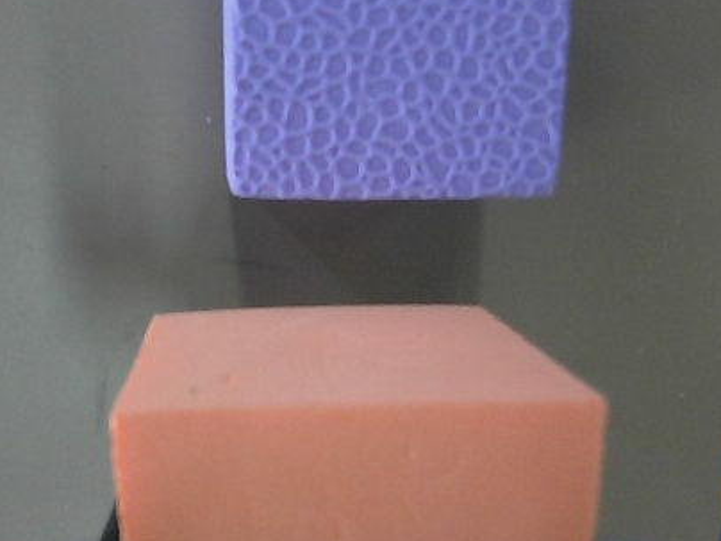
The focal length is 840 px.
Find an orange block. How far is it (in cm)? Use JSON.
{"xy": [354, 507], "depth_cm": 10.9}
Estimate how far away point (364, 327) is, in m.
0.149
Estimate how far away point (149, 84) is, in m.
0.204
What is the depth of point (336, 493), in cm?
10.9
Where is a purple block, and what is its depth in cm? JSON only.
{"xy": [398, 24], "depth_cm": 14.2}
